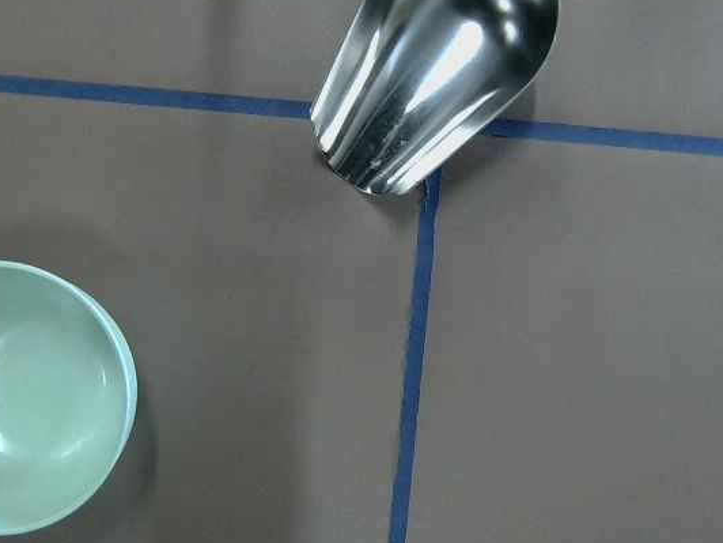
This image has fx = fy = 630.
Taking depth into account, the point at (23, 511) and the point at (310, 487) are 15.7 centimeters apart.
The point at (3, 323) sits 35.8 centimeters from the camera.
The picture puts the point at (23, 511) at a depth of 34.0 centimeters.
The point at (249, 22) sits 36.3 centimeters from the camera.
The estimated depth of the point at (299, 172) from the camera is 36.1 centimeters.
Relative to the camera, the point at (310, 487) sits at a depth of 35.8 centimeters.
